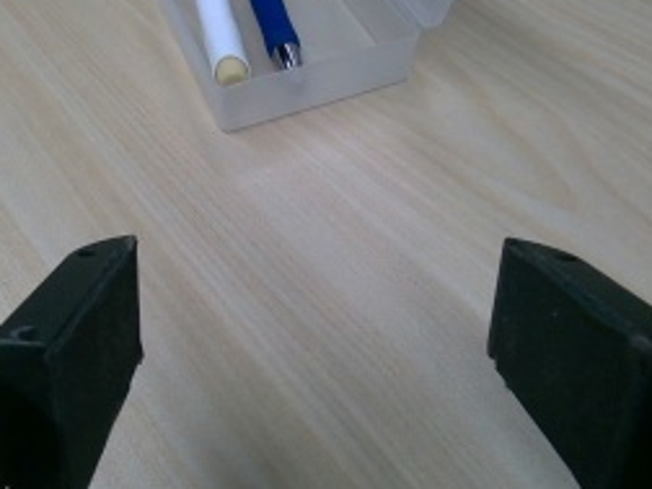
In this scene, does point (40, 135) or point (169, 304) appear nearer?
point (169, 304)

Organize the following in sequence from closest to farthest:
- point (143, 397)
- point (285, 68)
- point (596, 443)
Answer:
point (596, 443)
point (143, 397)
point (285, 68)

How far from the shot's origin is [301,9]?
0.701 feet

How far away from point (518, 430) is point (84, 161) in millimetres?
143

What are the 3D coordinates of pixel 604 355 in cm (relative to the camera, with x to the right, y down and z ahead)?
(3.5, 1.4, 7.6)

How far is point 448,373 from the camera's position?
0.145m

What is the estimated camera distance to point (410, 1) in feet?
0.602

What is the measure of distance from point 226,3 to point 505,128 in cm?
10.5

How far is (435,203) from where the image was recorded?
0.568 ft

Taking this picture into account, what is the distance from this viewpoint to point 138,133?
0.582 feet

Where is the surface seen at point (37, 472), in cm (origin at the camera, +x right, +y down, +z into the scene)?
(-3.6, 2.8, 6.6)

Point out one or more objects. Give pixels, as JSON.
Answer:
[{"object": "clear plastic case", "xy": [322, 76]}]

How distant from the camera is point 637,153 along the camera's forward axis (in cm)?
19.1

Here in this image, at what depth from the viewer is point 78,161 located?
16.9 centimetres

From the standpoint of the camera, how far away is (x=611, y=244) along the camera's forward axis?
17.1cm

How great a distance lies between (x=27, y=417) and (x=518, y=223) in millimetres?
144

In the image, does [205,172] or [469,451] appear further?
[205,172]

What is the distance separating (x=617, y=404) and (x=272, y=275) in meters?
0.096
